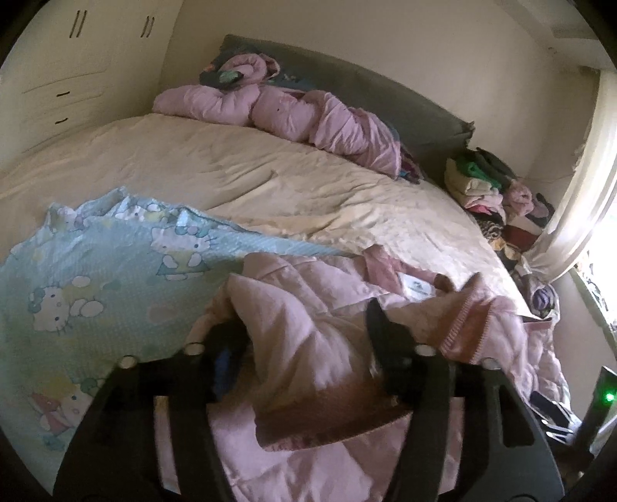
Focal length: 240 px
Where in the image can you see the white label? x=415, y=288
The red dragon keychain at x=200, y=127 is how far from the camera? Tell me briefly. I don't see a red dragon keychain.
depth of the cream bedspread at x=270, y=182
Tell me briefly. The cream bedspread at x=270, y=182 sits 24.0 in from the camera.
